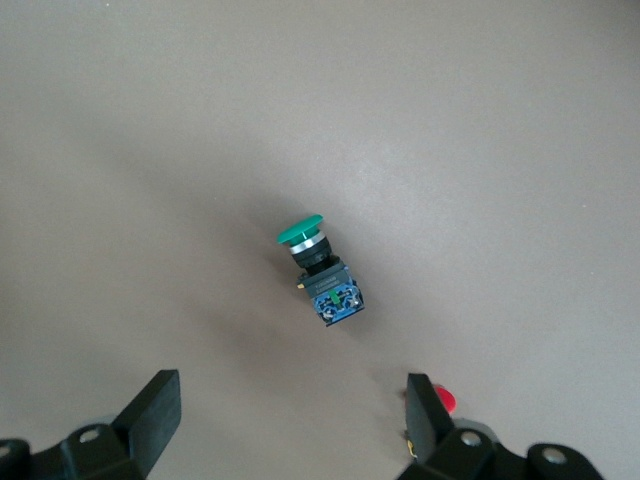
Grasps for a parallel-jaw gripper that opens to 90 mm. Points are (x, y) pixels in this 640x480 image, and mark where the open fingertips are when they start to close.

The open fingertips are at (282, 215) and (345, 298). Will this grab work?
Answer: No

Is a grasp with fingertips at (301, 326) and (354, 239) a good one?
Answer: Yes

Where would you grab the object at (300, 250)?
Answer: [[287, 285], [355, 251]]

